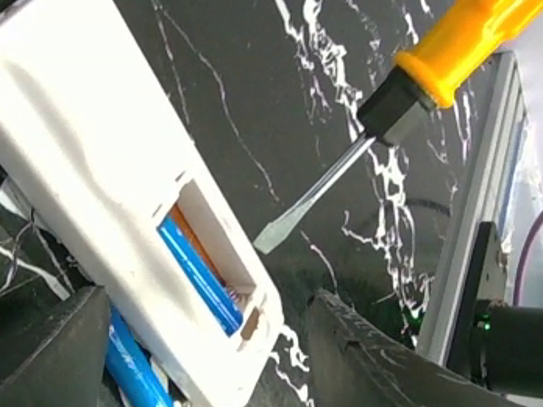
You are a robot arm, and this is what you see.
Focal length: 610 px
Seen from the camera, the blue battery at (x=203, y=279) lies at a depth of 17.2 cm.
